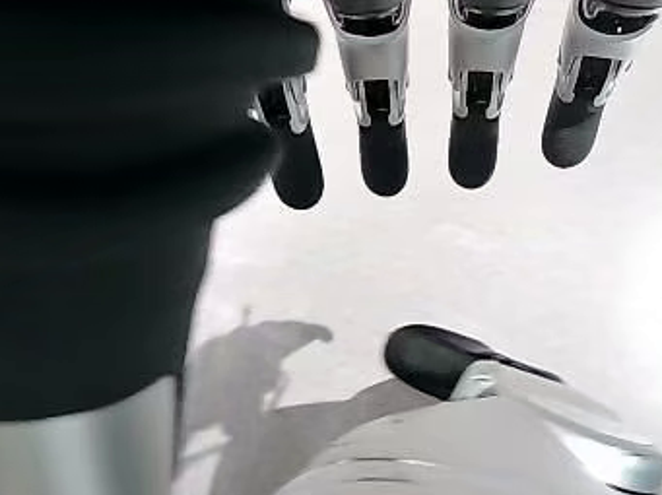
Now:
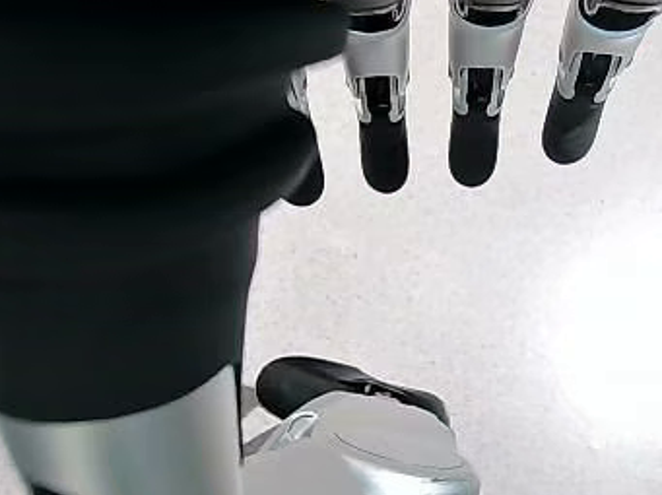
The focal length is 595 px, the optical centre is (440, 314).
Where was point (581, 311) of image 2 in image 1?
out of view
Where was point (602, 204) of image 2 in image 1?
out of view
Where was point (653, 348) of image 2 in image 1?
out of view
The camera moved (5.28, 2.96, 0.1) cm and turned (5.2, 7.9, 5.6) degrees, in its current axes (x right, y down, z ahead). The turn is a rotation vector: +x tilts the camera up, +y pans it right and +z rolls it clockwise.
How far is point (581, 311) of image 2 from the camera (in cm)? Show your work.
Same point in image 1: out of view, so can't triangulate
Depth ≈ 57.3 cm
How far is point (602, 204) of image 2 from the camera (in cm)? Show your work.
Same point in image 1: out of view, so can't triangulate
Depth ≈ 58.2 cm
